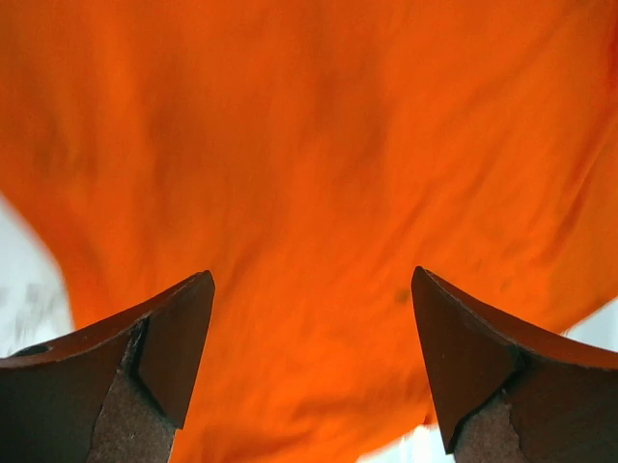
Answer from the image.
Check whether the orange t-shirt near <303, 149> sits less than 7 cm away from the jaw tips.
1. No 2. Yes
1
